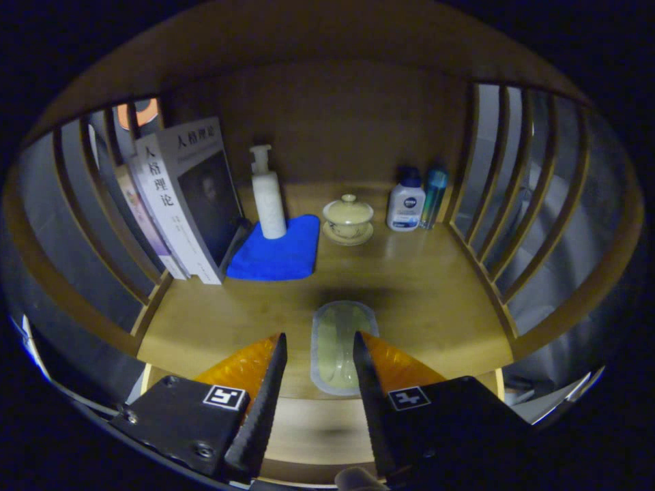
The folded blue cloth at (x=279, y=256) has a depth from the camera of 34.4 centimeters.
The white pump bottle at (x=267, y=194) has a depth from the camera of 33.8 centimeters.
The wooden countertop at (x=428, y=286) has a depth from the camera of 29.7 centimeters.
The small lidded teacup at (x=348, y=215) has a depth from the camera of 34.4 centimeters.
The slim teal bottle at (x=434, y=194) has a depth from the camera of 35.8 centimeters.
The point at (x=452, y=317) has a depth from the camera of 24.8 centimeters.
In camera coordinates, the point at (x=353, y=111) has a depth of 27.9 centimeters.
